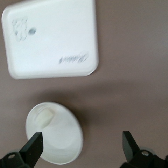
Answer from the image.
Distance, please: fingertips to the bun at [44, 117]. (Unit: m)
0.280 meters

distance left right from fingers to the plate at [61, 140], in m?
left by 0.079 meters

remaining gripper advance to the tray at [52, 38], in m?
0.231 meters

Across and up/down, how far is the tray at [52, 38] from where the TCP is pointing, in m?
left by 0.095 meters; up by 0.160 meters

